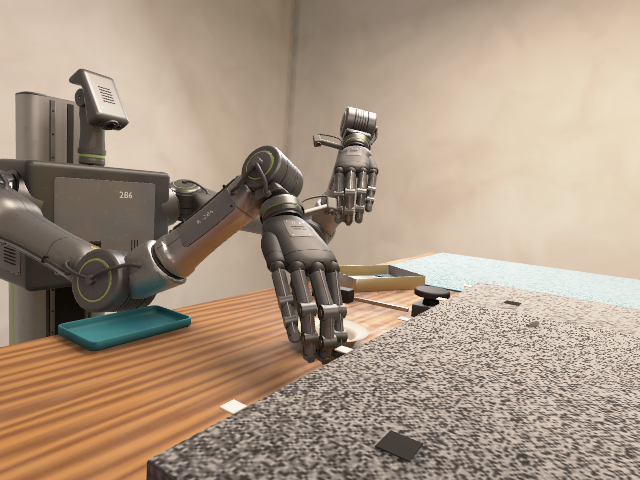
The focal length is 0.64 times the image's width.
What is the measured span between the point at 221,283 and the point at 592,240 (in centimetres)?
264.8

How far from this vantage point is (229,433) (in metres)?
0.30

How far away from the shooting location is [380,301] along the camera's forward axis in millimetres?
913

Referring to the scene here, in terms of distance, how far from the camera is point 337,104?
3552mm

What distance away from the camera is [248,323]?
701 millimetres

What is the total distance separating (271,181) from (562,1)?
2906 millimetres

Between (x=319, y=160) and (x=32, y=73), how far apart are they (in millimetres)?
2135

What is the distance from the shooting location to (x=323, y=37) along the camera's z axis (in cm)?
359.7

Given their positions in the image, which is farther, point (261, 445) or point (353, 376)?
point (353, 376)

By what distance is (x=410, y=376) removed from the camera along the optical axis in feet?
1.36

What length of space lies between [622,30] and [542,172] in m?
0.89

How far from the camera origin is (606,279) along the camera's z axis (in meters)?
1.40

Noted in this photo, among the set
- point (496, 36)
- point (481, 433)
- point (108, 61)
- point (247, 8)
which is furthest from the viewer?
point (247, 8)

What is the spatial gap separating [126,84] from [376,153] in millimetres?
1850

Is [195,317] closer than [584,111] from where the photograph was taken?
Yes

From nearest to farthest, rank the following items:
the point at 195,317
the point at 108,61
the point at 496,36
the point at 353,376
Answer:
the point at 353,376
the point at 195,317
the point at 108,61
the point at 496,36

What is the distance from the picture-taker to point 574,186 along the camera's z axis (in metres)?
2.61

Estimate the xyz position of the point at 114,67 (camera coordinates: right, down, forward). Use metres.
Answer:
(-1.228, -1.031, 2.493)

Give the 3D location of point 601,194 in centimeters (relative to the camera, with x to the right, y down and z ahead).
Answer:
(171.0, -27.6, 253.5)

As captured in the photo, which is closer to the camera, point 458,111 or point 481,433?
point 481,433

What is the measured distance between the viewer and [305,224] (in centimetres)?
57.6

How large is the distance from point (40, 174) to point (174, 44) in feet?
7.39

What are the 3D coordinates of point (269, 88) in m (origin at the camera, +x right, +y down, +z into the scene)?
(-0.436, -1.308, 3.603)
